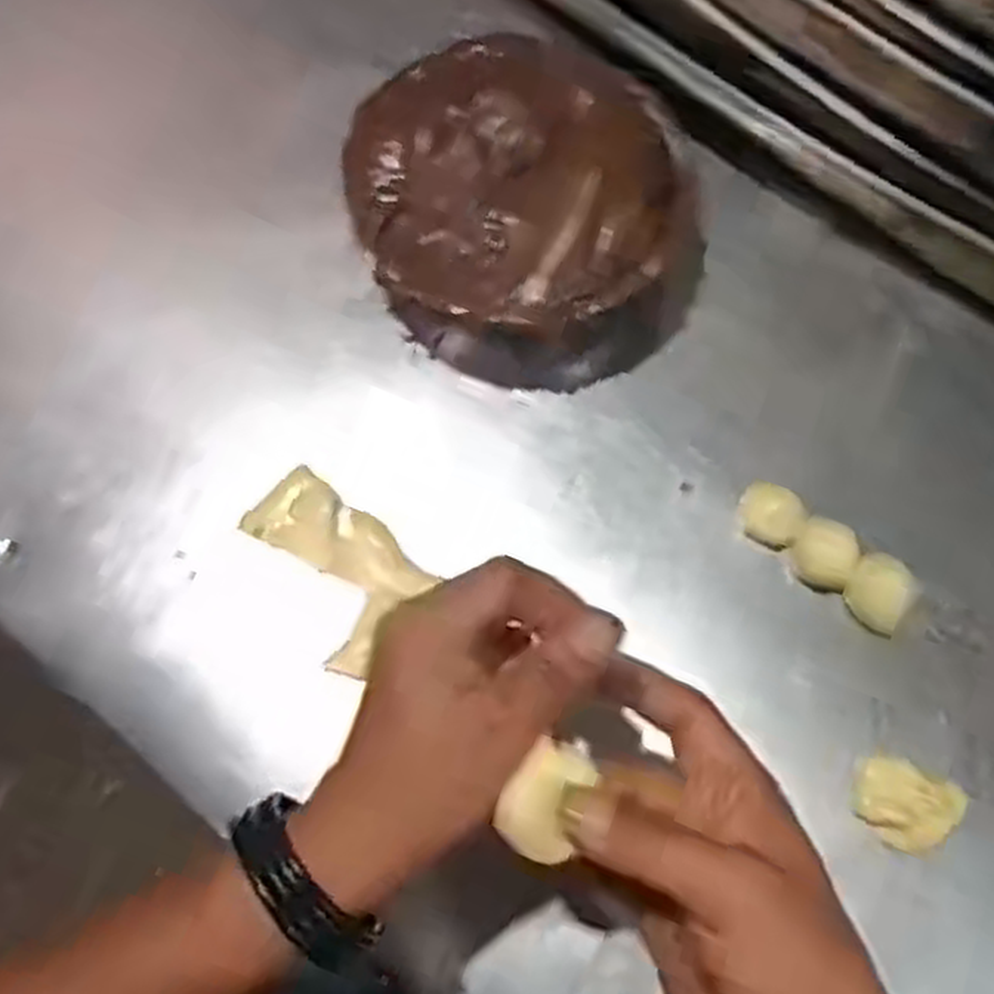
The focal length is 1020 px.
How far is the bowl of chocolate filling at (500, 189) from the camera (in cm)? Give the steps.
Endpoints: (347, 212), (699, 212)
True size ≈ 19.3 cm
Size in pixels = 699 - 347 = 352 px
Distance from the camera = focal length · true size / size in pixels = 1020 · 19.3 / 352 = 55.9 cm
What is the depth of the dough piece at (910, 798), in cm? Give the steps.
Endpoints: (854, 769), (961, 823)
True size ≈ 5.6 cm
Size in pixels = √((961 - 854)² + (823 - 769)²) = 120 px
Distance from the camera = focal length · true size / size in pixels = 1020 · 5.6 / 120 = 47.6 cm
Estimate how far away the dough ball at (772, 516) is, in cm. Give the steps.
Endpoints: (740, 499), (800, 530)
True size ≈ 3.6 cm
Size in pixels = √((800 - 740)² + (530 - 499)²) = 68 px
Distance from the camera = focal length · true size / size in pixels = 1020 · 3.6 / 68 = 54.0 cm
